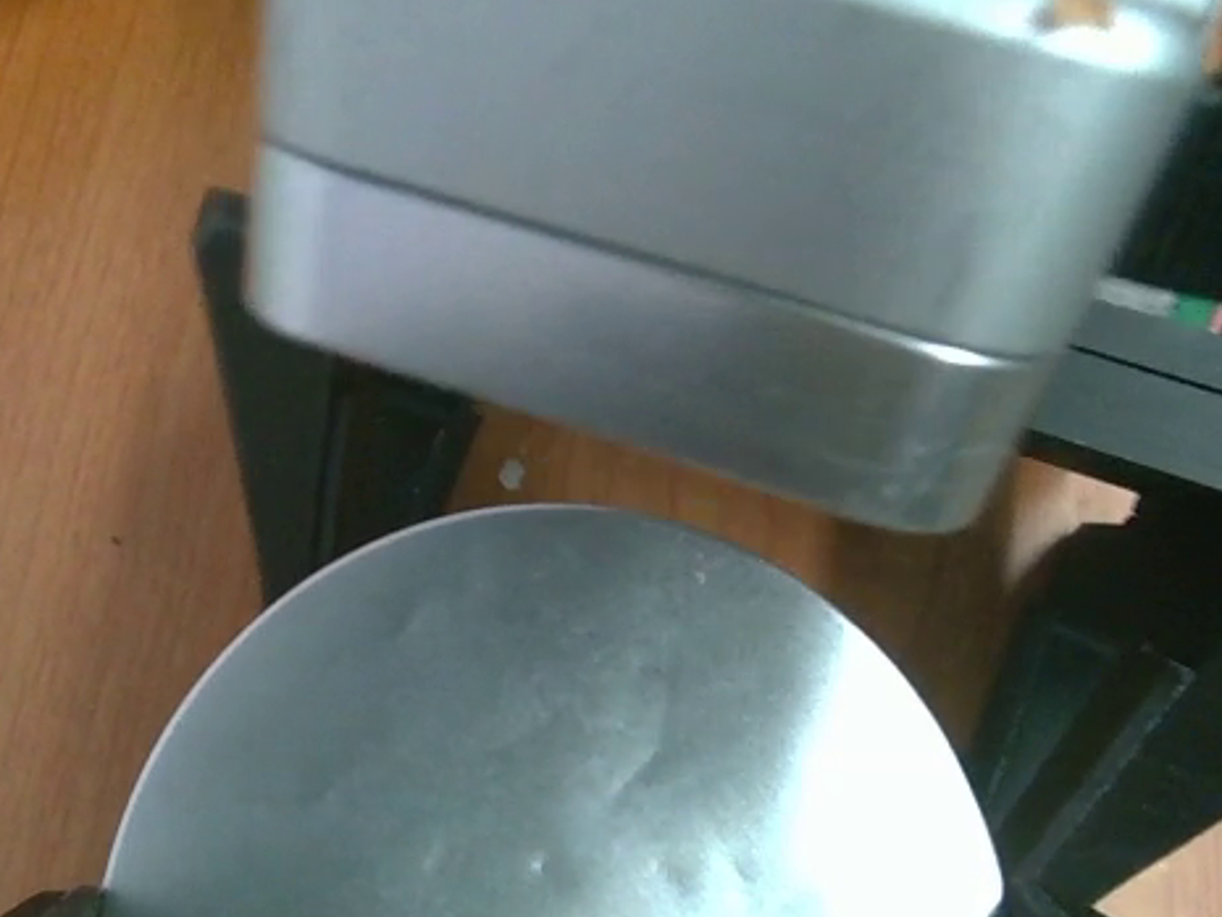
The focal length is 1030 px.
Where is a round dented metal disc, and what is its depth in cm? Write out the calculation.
Pixel: (553, 878)
Edge pixels: (111, 860), (994, 860)
Span in the image = 994 − 111 = 883 px
Real span ≈ 7.8 cm
Distance = focal length × real span ÷ span in the image = 1030 × 7.8 ÷ 883 = 9.1 cm
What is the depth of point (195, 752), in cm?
9.5
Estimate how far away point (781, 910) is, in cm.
8.8
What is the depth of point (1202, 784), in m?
0.105
